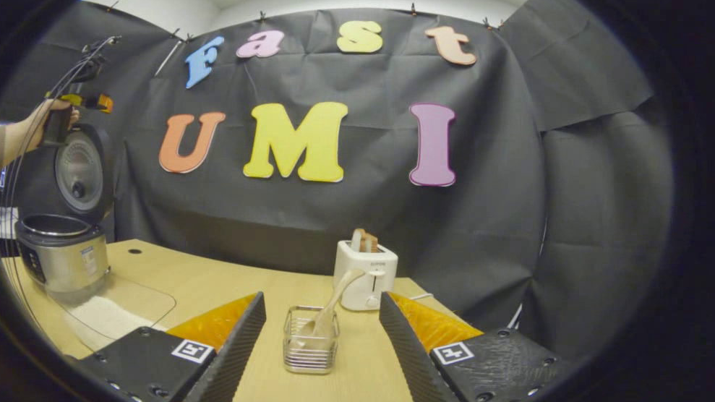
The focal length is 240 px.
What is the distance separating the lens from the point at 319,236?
721 mm

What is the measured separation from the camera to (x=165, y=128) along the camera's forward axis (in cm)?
75.2

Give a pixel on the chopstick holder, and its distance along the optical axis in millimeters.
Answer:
[310,351], 260 millimeters

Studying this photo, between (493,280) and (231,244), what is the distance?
89.6 cm

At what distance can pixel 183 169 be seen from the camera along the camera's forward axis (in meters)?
0.734

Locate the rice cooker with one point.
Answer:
(61,254)

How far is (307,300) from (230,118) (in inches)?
30.38

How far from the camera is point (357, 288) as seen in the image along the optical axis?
1.604 ft

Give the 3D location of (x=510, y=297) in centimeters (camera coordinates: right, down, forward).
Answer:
(54.0, 35.3, 61.9)

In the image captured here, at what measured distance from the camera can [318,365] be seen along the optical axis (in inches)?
9.81

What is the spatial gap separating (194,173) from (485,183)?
40.04 inches

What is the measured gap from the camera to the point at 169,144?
746mm

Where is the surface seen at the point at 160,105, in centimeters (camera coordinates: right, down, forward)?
(-90.9, -54.4, 75.3)

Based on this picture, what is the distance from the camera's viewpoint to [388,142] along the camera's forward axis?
2.373 feet

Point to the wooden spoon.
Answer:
(332, 308)

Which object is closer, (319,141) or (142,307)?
(142,307)

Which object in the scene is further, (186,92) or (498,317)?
(186,92)

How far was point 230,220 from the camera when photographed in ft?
2.340

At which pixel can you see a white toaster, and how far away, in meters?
[371,278], 0.491 meters

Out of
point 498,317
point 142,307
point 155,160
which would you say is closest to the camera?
point 142,307

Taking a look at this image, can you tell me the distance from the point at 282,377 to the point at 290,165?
0.664 metres
